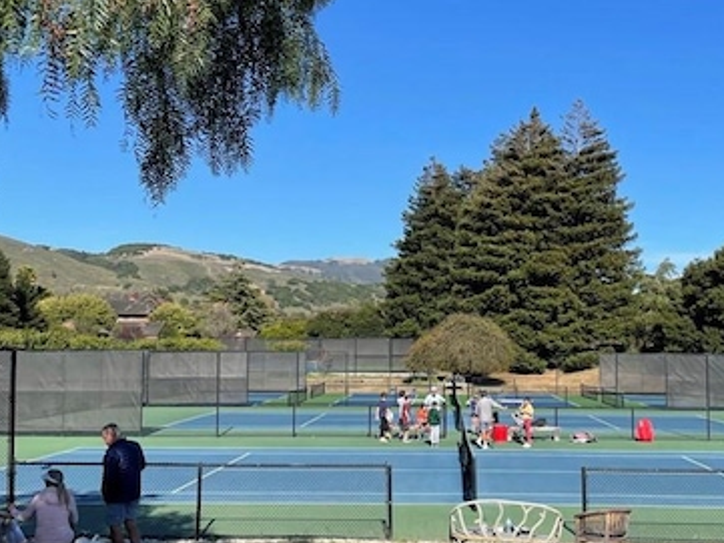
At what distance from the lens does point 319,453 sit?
23205mm

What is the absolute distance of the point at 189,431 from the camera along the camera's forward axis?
97.0 ft

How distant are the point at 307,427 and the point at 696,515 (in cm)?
1741

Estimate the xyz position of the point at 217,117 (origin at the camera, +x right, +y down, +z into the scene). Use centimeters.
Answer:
(-95, -103, 611)

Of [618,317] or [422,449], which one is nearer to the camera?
[422,449]

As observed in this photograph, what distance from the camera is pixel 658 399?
1675 inches

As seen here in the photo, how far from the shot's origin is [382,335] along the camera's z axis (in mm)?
74152

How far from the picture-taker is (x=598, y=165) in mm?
70194

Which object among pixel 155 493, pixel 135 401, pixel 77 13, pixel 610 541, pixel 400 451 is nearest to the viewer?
pixel 77 13

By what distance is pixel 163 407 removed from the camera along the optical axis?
126ft

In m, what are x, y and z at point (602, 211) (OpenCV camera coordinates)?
(18.05, -4.50, 65.97)

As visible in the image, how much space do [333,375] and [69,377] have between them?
29536 millimetres

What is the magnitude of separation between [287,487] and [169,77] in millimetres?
12517

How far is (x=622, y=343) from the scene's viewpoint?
62.0 meters

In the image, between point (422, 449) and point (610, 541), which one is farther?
point (422, 449)

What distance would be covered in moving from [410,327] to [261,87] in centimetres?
6520

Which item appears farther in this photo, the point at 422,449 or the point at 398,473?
the point at 422,449

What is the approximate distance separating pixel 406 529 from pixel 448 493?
12.0 feet

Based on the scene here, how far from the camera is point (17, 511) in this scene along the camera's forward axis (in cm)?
1056

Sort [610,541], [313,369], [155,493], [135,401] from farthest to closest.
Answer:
[313,369] → [135,401] → [155,493] → [610,541]

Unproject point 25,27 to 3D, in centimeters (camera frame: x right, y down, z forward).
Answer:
(-176, -129, 491)

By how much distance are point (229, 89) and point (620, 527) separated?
23.3 ft

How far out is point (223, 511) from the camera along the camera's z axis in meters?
14.4
